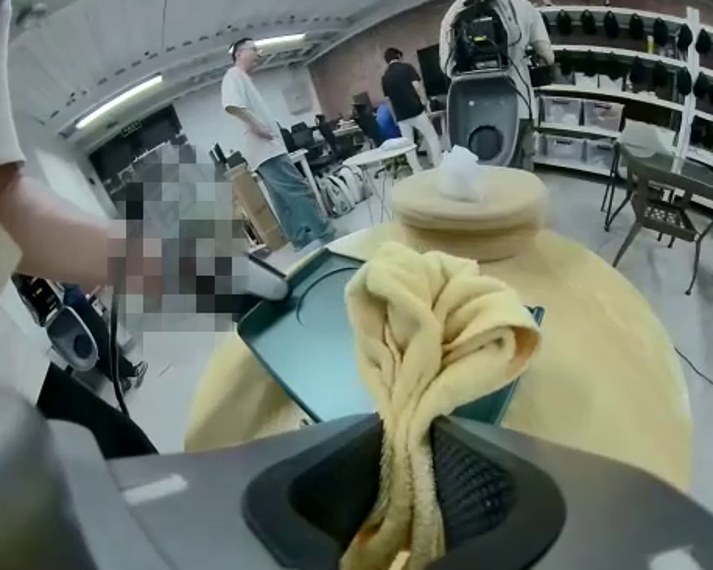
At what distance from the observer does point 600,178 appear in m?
1.656

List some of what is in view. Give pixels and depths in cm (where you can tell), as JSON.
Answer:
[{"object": "cloth", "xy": [430, 330]}, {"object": "box", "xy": [299, 346], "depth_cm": 20.3}]

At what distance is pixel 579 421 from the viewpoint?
0.369ft

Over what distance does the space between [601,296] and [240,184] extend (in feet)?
8.458

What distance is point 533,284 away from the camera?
0.226m

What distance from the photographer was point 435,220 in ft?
0.853

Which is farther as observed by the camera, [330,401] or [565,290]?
[565,290]

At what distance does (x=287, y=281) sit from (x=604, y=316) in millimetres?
343

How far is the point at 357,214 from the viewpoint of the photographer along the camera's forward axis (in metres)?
2.714

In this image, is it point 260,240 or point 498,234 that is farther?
point 260,240

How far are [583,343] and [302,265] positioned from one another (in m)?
0.306

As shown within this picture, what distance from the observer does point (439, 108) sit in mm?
3154

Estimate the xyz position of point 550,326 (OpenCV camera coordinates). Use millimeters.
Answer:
(193, 41, 182)

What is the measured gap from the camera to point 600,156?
1486 mm

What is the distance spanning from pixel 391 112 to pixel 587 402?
380.4 cm

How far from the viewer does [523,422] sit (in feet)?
0.448

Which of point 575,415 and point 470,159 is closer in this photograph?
point 575,415

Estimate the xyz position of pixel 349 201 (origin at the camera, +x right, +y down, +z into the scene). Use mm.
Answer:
(-107, -1026, 2862)
